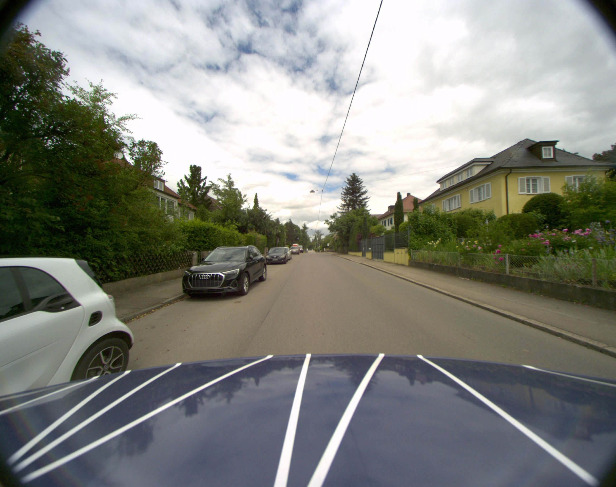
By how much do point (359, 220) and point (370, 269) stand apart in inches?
755

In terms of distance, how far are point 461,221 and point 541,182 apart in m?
11.3

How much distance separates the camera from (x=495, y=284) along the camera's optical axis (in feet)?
22.9

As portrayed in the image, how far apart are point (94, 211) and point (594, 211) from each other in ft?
69.5

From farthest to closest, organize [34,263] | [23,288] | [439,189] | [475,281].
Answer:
[439,189], [475,281], [34,263], [23,288]

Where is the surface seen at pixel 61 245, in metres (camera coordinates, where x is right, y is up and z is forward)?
(-6.11, 0.01, 5.35)

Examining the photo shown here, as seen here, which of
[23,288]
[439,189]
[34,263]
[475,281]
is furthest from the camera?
[439,189]

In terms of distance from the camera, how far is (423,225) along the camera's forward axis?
511 inches

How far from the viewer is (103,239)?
6214mm

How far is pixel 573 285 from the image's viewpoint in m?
4.99

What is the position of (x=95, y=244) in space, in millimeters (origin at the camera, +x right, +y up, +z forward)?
(-6017, 47, 6097)

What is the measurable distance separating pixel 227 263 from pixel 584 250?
11.5 metres

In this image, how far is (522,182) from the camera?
1756 centimetres

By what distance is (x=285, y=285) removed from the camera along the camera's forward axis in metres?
8.97

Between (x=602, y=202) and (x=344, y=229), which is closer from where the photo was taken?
(x=602, y=202)

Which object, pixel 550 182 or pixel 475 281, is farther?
pixel 550 182

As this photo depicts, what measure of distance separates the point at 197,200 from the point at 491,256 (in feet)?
115

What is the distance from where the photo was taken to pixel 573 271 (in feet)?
16.5

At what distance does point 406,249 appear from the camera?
1336 centimetres

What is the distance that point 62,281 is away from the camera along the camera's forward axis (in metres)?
2.15

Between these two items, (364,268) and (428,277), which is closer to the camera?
(428,277)

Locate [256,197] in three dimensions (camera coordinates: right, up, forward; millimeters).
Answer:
(-11380, 10355, 46656)

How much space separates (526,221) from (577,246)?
27.1 ft
